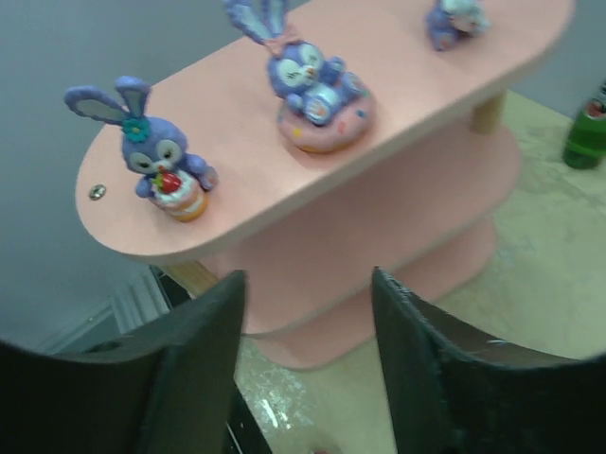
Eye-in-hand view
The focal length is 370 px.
Question: If I draw an arrow from the gripper to the small purple bunny-eared plastic toy seen at (453, 21), does it point right or left?
Answer: right

Question: For a person facing the camera, which one is on their right, the purple bunny seen at (154, 146) or the wooden post seen at (487, 113)?
Answer: the purple bunny

Question: After a horizontal flip of the image, would the purple bunny seen at (154, 146) sit on the left side of the small purple bunny-eared plastic toy seen at (453, 21)?
Answer: no

Question: If the wooden post seen at (487, 113) and the small purple bunny-eared plastic toy seen at (453, 21) were towed in a line straight toward the camera, would the wooden post seen at (487, 113) be in front?
Answer: no

Question: If the wooden post seen at (487, 113) were reflected across the gripper in the camera view, which side of the gripper would it end up on, left or right?
Answer: left

